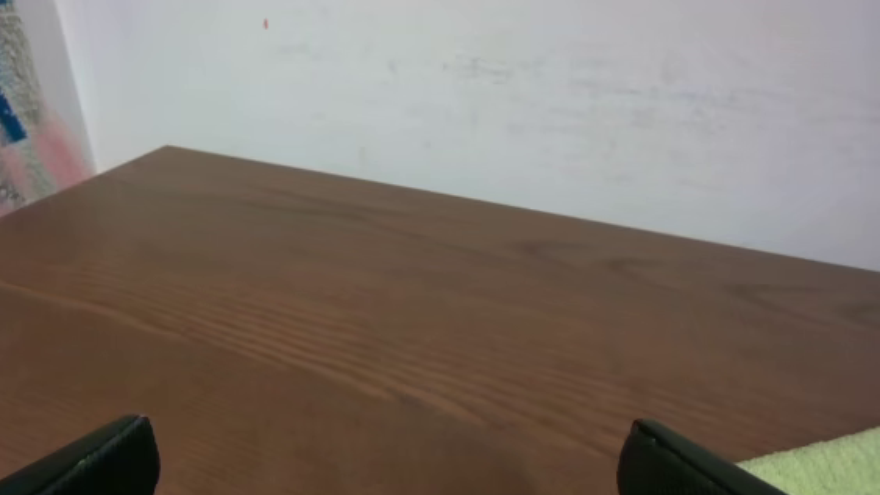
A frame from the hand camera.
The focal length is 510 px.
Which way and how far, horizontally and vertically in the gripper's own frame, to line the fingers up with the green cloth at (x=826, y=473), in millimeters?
262 millimetres right, 170 millimetres down

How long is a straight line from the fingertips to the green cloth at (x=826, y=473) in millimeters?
344 millimetres

